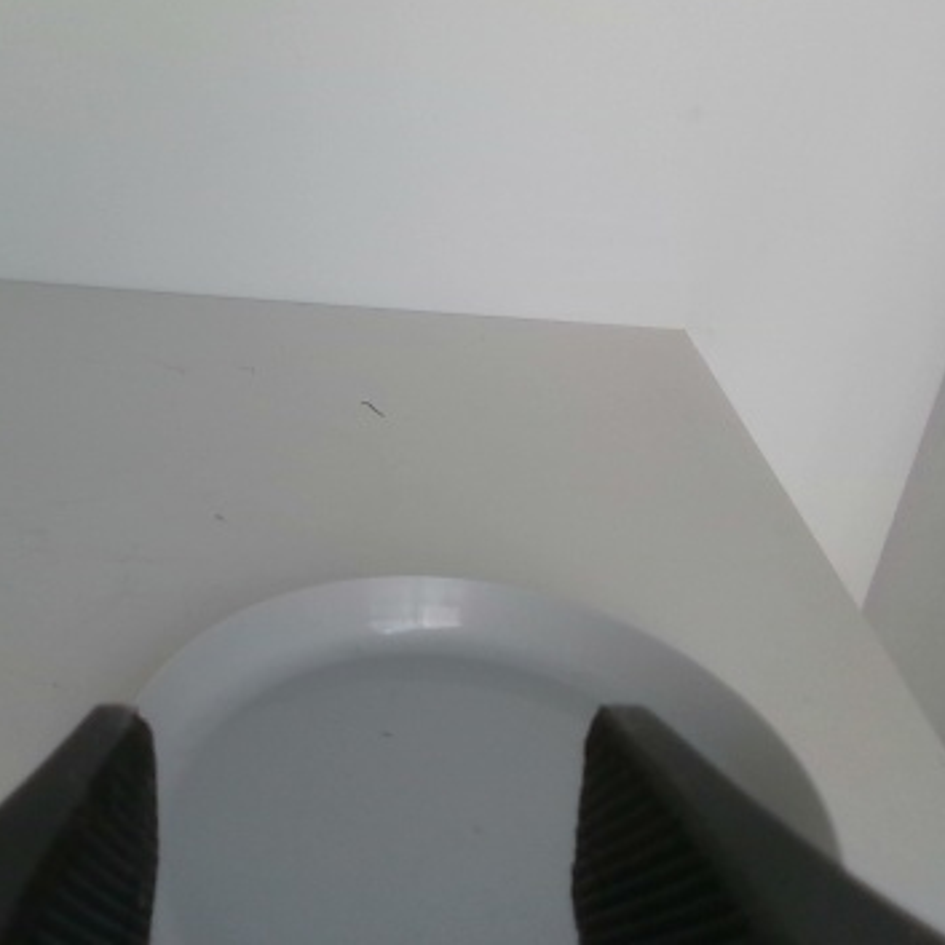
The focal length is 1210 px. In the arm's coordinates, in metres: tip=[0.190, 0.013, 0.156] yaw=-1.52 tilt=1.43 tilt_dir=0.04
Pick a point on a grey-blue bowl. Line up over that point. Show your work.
Grey-blue bowl: pixel (461, 718)
Spot straight below the gripper: below the image
Error right in the image: about 0.048 m
Error up in the image: about 0.192 m
Image right, in the arm's axes = (cos(yaw), sin(yaw)) = (cos(-1.52), sin(-1.52)) = (0.051, -0.999)
Image up, in the arm's axes = (-sin(yaw), cos(yaw)) = (0.999, 0.051)
Move = error right * image right + error up * image up = 0.048 * (0.051, -0.999) + 0.192 * (0.999, 0.051) = (0.194, -0.038) m
New position = tip + move = (0.190, 0.013) + (0.194, -0.038) = (0.384, -0.025) m
Distance to move = sqrt(0.194^2 + (-0.038)^2) = 0.198 m
Lined up already (within 0.02 m)? 0.198 >= 0.02, so no
